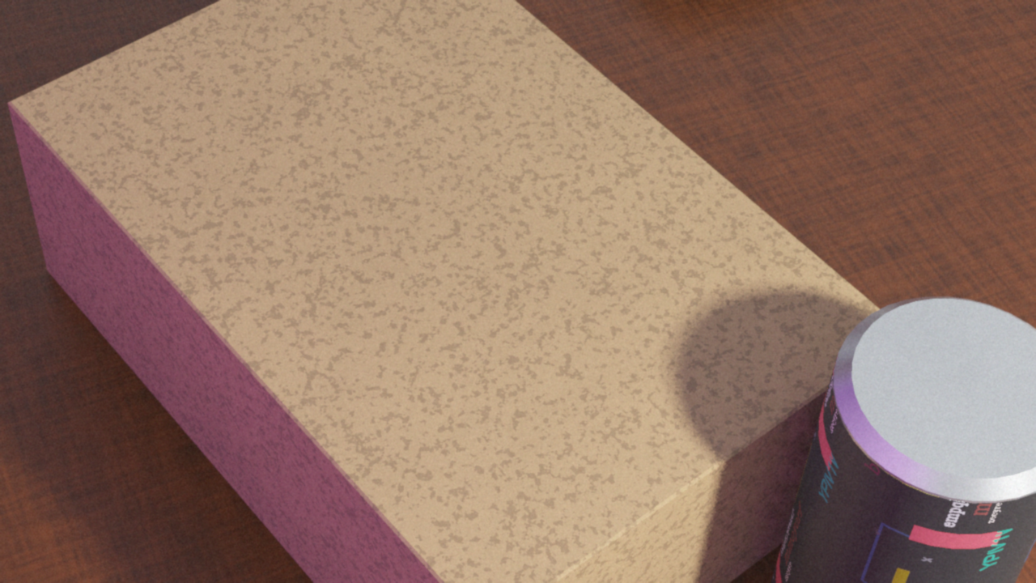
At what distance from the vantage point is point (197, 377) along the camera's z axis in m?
0.564

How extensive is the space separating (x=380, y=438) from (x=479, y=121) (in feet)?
0.411

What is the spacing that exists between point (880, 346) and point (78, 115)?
0.855 feet

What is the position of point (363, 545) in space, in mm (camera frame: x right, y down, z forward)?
(-43, 71, 514)

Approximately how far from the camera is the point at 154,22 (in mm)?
729

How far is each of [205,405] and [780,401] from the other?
0.178 m

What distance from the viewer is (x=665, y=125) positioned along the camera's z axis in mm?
705

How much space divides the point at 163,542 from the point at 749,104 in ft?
0.936

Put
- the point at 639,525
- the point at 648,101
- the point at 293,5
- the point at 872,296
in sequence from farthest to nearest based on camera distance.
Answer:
the point at 648,101 > the point at 872,296 > the point at 293,5 > the point at 639,525

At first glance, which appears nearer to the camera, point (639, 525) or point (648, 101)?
point (639, 525)

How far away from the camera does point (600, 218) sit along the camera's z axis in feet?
1.841

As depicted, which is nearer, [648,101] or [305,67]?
[305,67]

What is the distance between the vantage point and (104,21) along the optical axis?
72.8 cm

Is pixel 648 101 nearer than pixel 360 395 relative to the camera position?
No

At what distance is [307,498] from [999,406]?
7.73 inches

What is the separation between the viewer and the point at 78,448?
600mm

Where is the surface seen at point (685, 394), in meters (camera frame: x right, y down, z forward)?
(0.047, 0.029, 0.520)

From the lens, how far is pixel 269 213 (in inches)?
21.91

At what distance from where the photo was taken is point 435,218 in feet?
1.831

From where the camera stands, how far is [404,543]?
486 mm

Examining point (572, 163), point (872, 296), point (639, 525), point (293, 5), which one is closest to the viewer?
point (639, 525)

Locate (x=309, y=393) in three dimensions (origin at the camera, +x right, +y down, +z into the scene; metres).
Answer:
(-0.058, 0.028, 0.515)

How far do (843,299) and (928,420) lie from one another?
81 mm
